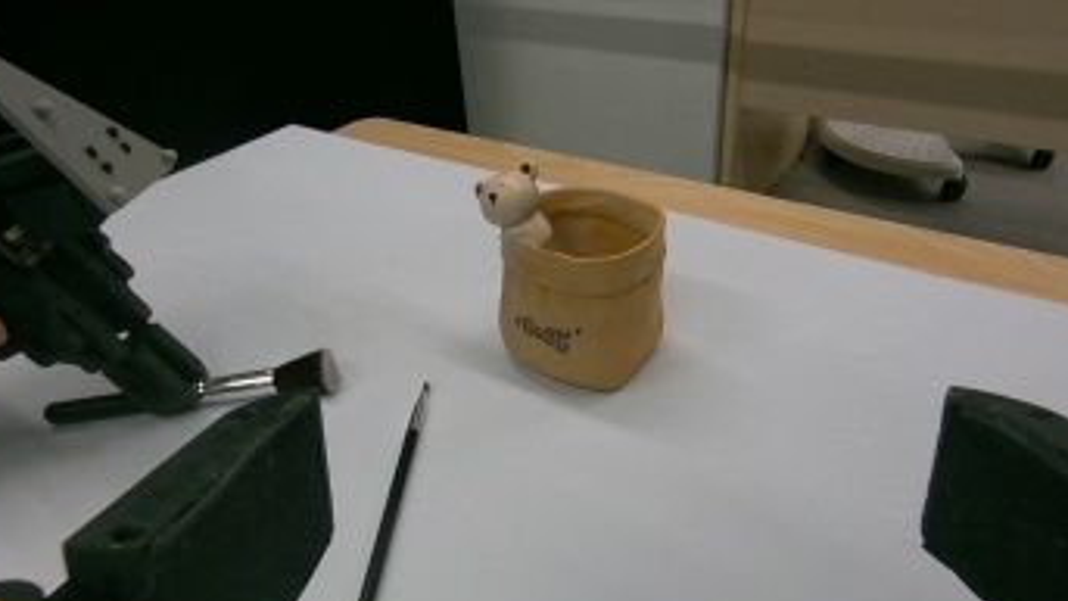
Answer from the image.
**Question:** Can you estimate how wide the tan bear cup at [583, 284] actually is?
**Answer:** 2.9 inches

